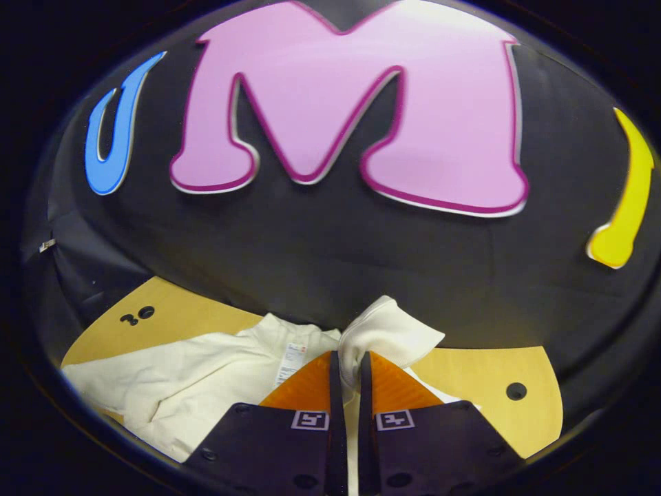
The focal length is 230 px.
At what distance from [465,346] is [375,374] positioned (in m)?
0.38

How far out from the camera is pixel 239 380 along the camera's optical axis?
0.875ft

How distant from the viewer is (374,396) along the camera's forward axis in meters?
0.08

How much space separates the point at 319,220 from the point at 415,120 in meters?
0.14

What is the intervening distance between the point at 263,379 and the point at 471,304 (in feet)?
1.12

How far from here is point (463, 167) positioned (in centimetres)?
15.5

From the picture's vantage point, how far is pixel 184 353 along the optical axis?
0.29 m

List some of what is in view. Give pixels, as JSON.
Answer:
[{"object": "lifted sleeve", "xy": [389, 331]}]

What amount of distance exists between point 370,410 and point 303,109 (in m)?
0.23

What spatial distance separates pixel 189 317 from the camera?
412 millimetres

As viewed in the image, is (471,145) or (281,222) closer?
(471,145)

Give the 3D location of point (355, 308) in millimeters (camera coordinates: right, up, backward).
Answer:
(38, -105, -323)

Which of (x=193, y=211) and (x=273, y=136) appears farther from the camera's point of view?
(x=193, y=211)

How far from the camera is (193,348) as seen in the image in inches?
12.47

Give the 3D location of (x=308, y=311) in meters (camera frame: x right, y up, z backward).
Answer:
(-0.039, -0.122, -0.360)

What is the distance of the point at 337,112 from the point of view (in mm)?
150

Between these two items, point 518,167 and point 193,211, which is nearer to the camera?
point 518,167

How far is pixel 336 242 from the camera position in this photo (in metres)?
0.24
